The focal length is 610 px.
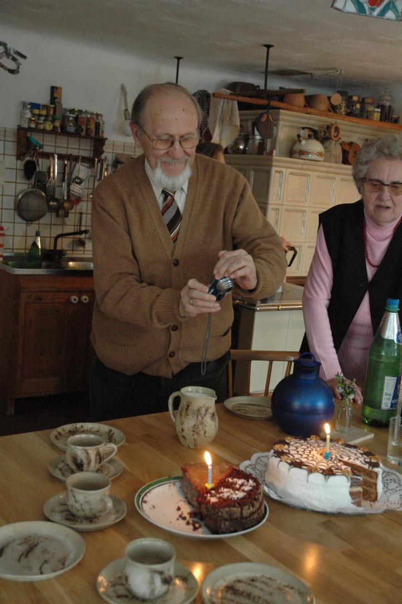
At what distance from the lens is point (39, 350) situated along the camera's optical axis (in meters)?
3.98

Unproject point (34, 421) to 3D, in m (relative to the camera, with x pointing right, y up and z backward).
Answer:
(-1.04, -0.75, -3.84)

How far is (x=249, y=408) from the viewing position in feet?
5.54

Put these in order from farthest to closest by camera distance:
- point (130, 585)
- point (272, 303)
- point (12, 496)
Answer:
1. point (272, 303)
2. point (12, 496)
3. point (130, 585)

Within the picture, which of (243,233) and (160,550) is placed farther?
(243,233)

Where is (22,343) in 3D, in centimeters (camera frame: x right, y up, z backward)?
(-114, -26, -391)

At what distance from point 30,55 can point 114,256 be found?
3321mm

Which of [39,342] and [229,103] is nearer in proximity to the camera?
[39,342]

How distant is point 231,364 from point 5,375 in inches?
91.7

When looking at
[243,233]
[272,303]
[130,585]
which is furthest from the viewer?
[272,303]

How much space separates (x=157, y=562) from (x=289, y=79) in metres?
5.46

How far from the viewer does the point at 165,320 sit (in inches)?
65.1

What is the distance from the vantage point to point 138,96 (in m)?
1.79

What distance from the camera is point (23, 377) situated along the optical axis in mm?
3967

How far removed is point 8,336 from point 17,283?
14.4 inches

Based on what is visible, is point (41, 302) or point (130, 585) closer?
point (130, 585)

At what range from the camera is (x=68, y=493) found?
104cm

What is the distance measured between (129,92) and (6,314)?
214cm

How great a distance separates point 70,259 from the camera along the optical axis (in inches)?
184

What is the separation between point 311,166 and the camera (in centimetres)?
548

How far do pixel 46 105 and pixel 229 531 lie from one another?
407 centimetres

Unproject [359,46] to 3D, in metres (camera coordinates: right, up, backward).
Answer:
(1.09, 1.76, -4.23)

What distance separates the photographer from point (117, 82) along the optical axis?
4.87 meters
